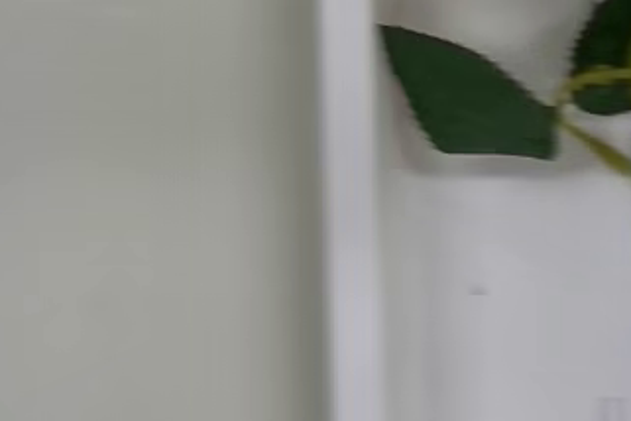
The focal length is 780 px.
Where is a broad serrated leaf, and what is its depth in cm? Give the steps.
Location: (458, 101)
Edges: (399, 81), (556, 133)
Size in the image = sqrt((556 - 399)^2 + (133 - 81)^2) = 165 px
Actual size: about 4.4 cm
Distance = focal length * actual size / size in the image = 780 * 4.4 / 165 = 20.8 cm
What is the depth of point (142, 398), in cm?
23.9
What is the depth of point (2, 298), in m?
0.247
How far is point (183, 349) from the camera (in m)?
0.237
